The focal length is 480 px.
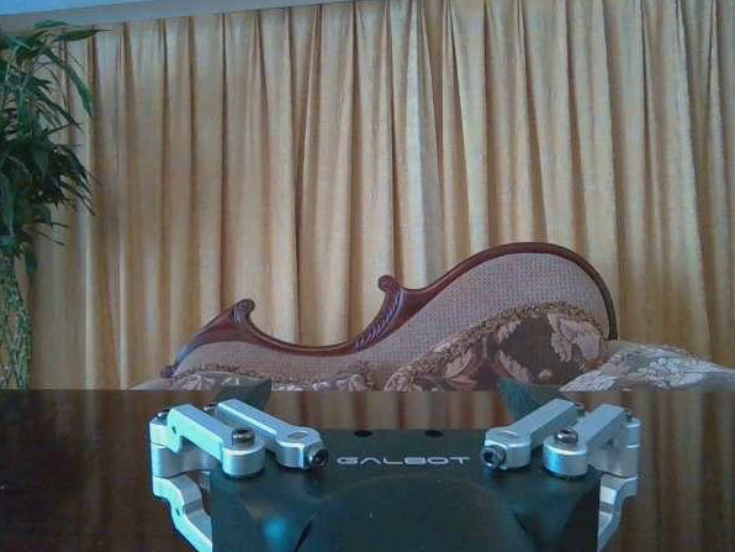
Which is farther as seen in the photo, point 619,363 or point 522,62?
point 522,62

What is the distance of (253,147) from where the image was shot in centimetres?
245.0

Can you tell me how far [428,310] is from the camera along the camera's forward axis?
179.9 centimetres

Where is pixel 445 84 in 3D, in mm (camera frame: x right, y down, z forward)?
(384, -939, 2365)

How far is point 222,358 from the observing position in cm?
180.7

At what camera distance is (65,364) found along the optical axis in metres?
2.525

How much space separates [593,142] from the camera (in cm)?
227.2

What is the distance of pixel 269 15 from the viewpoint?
95.93 inches

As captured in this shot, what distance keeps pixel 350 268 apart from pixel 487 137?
3.014ft

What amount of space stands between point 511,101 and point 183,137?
1.658m

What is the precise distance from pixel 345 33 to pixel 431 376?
178.7 centimetres

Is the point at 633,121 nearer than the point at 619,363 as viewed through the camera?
No

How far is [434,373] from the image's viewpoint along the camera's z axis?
5.000 ft

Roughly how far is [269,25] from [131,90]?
0.802m

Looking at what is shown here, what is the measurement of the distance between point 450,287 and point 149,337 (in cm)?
162.1

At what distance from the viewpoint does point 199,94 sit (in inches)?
97.23

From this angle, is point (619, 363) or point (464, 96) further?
point (464, 96)

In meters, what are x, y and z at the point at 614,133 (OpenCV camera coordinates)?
(1.161, -0.667, 2.261)

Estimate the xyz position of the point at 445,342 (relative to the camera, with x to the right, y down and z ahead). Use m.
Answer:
(0.256, 0.218, 1.582)

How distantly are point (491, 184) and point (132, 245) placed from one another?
185.1 centimetres

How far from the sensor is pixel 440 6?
2.381 meters
